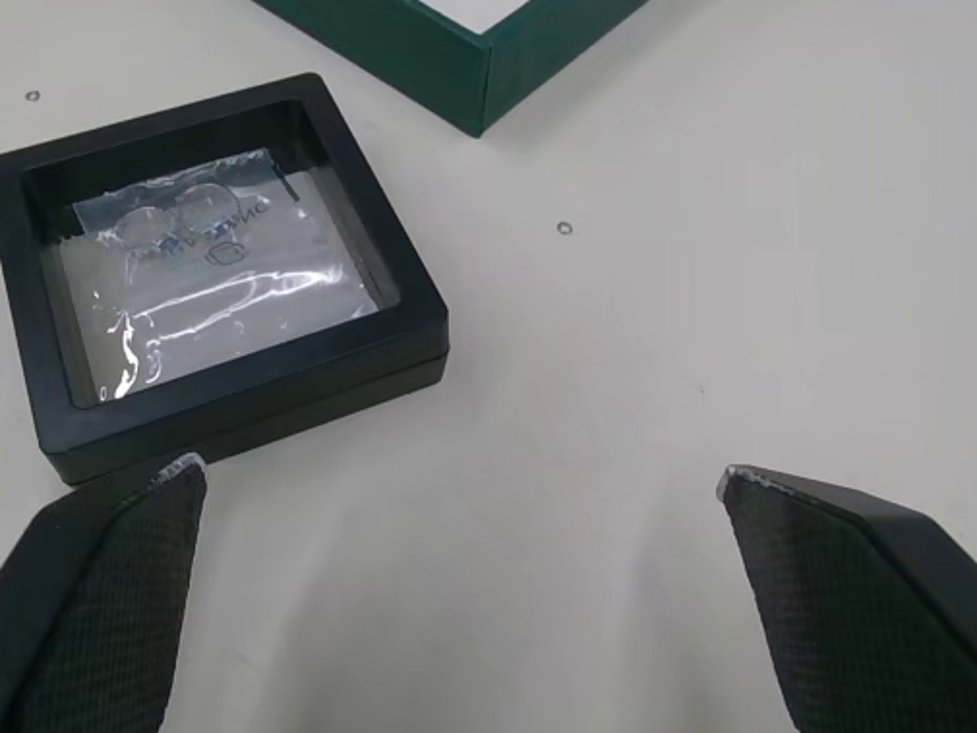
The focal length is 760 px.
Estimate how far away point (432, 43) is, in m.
0.164
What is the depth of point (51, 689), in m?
0.060
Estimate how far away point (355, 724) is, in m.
0.115
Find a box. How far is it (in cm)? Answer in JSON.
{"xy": [325, 337], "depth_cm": 12.5}
